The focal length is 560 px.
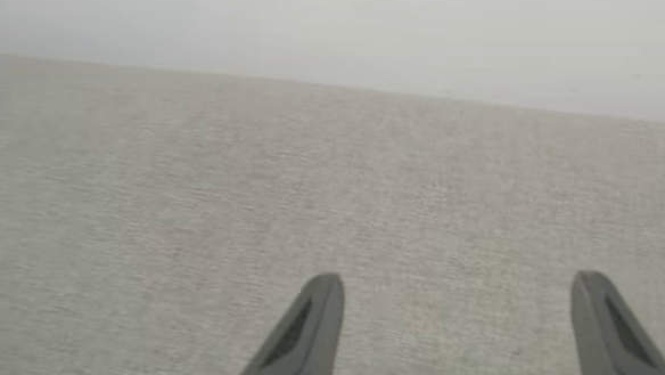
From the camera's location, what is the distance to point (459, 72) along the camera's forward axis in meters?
0.535

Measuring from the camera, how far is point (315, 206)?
0.922 ft

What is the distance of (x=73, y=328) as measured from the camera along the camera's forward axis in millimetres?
245

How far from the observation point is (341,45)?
0.557 m

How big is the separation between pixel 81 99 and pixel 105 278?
173 millimetres

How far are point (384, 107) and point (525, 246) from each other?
14.1 cm

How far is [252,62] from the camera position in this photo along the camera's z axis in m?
0.598

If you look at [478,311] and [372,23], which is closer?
[478,311]

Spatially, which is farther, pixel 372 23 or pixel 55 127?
pixel 372 23

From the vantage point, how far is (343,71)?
57.4 centimetres

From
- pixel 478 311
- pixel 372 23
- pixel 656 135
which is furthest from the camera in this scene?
pixel 372 23

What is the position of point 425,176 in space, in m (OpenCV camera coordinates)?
(0.049, -0.006, 0.293)

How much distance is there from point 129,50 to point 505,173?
1.561ft

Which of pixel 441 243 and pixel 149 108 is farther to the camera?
pixel 149 108

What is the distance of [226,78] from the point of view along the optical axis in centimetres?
39.9

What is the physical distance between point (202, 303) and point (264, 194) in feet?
0.227

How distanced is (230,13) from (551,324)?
46.0 cm

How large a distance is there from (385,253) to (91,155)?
0.596ft

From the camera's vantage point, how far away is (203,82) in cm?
39.6

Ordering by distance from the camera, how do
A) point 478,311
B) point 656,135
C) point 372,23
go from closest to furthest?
1. point 478,311
2. point 656,135
3. point 372,23

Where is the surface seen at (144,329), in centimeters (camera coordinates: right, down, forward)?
(-7.3, 5.6, 23.9)

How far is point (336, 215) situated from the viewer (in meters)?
0.275

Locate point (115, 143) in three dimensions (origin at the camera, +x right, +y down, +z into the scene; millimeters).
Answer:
(-120, -25, 344)
